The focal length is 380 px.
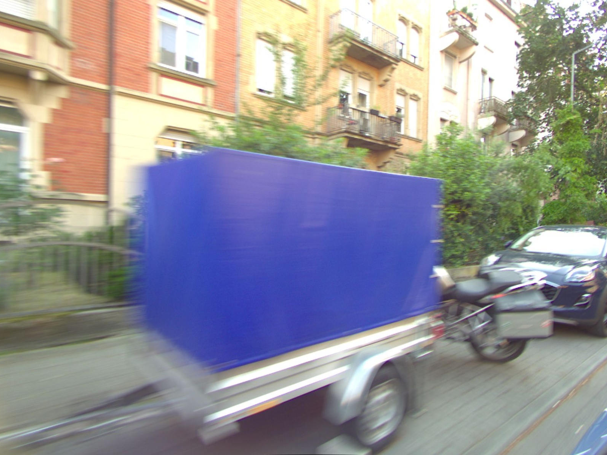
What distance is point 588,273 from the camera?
503 cm

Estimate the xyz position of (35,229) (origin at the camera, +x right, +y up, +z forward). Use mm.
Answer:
(-2872, -22, 4132)

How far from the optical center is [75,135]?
31.1 ft

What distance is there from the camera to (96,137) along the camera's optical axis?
9780 millimetres

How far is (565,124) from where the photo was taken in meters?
15.1

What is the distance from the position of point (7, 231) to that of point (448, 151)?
9.37 m

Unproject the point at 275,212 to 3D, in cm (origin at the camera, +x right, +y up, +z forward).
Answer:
(-14, 8, 195)

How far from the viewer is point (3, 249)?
3.98 m

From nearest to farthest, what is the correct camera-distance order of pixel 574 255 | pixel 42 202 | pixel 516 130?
pixel 42 202 → pixel 574 255 → pixel 516 130

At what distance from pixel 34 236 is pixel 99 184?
628cm

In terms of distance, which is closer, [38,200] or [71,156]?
[38,200]

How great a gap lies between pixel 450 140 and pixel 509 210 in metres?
3.63

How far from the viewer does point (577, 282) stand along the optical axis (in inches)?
193

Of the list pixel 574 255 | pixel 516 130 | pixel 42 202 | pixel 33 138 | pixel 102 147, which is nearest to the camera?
pixel 42 202

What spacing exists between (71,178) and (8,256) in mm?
6272

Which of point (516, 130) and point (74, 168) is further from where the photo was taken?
point (516, 130)

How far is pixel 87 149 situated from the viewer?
380 inches

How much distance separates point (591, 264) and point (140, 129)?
10.4 metres

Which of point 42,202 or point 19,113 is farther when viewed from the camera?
point 19,113

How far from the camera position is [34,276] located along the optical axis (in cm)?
414

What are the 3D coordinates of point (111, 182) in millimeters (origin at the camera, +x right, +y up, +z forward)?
(-4936, 1134, 9875)

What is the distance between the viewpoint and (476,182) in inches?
366

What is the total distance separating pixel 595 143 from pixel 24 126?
2092 centimetres
